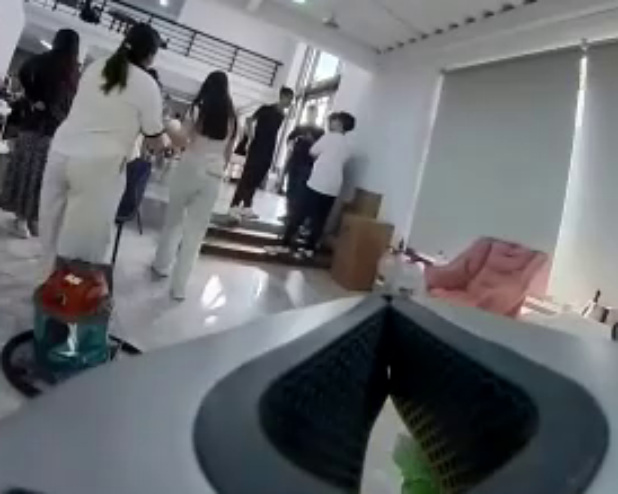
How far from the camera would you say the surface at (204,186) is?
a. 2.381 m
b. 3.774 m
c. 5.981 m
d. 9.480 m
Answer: a. 2.381 m
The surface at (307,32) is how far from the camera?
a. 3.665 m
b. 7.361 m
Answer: a. 3.665 m
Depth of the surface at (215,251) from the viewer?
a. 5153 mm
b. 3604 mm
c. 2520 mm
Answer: b. 3604 mm
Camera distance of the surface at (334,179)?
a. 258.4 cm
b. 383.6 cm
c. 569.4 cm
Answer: b. 383.6 cm
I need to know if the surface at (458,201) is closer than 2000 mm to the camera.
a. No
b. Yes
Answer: a. No
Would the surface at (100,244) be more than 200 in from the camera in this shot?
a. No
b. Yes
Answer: a. No
